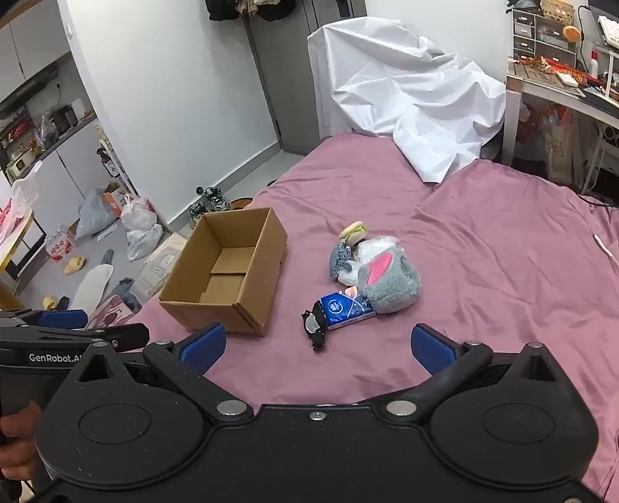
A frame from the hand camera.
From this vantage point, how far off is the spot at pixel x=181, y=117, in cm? Maybe 124.6 cm.
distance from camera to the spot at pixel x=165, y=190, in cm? 135.1 cm.
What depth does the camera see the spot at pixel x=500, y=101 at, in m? It's about 0.571 m away.
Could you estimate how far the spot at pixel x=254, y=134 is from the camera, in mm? About 1653 mm.
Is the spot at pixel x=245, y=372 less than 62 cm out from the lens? Yes
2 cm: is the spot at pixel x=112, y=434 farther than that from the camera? Yes
